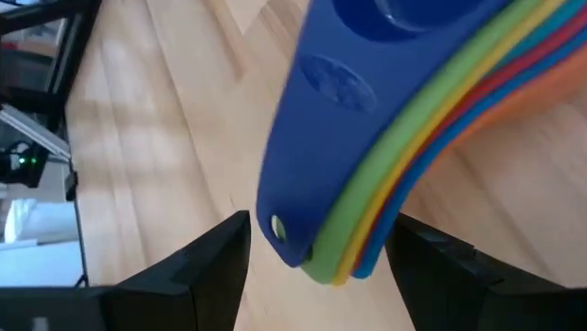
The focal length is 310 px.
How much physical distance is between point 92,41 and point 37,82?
0.192 meters

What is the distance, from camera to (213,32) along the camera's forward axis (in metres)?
0.251

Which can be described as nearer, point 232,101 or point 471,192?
point 471,192

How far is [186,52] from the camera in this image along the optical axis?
0.281 meters

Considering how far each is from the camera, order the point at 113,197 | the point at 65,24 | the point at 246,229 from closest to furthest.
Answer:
1. the point at 246,229
2. the point at 113,197
3. the point at 65,24

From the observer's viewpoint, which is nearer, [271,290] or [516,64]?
[516,64]

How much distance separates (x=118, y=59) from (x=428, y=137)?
43.5 cm

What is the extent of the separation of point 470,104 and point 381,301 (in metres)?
0.108

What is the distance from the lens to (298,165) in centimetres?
8.8

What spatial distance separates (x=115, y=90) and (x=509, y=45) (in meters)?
0.442

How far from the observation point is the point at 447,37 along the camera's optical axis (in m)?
0.063

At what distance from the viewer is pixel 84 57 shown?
19.78 inches

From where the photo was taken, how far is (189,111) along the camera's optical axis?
10.65 inches

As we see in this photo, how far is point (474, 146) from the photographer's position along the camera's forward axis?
122 mm

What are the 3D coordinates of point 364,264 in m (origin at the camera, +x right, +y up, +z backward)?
(0.021, -0.030, -0.093)

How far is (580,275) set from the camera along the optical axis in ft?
0.327

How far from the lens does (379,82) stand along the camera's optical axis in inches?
2.81

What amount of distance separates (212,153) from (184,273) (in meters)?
0.190

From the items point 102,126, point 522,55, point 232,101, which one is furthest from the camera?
point 102,126

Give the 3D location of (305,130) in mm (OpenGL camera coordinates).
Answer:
(3, 10, -85)

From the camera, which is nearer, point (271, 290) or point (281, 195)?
point (281, 195)

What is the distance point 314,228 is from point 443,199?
0.069m

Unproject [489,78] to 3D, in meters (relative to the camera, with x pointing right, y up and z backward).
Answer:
(0.043, 0.019, -0.066)
